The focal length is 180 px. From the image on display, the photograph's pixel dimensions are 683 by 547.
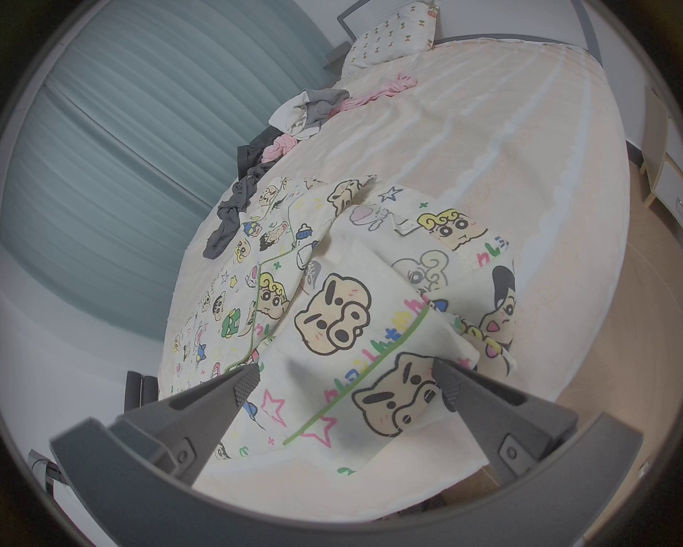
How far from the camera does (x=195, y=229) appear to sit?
1.26 meters

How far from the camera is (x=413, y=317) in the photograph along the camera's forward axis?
90 millimetres

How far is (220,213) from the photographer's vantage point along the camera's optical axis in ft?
1.53

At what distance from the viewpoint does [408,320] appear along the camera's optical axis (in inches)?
3.57

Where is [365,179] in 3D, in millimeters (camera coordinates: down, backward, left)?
(-96, -175, -25)

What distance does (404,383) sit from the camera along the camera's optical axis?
83 millimetres

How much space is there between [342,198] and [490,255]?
0.14 meters

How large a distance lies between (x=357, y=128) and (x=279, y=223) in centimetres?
23.9

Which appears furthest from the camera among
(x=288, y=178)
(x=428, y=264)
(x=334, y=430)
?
(x=288, y=178)

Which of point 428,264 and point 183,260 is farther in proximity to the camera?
point 183,260

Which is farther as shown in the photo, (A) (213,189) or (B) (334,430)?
(A) (213,189)

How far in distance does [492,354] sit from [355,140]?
1.104ft

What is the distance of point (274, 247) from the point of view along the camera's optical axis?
254 mm

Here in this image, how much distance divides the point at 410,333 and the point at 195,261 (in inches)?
33.01

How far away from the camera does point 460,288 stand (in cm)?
9.4

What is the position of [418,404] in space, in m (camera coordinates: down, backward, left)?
(0.068, -0.080, -0.041)

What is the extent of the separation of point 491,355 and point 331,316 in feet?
0.30

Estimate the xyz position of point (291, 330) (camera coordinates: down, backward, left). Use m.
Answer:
(0.036, -0.112, 0.032)

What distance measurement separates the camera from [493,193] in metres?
0.11

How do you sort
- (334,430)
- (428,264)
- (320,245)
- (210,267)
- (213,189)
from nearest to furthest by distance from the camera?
(334,430) → (428,264) → (320,245) → (210,267) → (213,189)

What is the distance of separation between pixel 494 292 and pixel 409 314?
0.172 feet

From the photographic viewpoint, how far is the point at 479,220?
0.360ft

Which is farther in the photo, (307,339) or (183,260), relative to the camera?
(183,260)
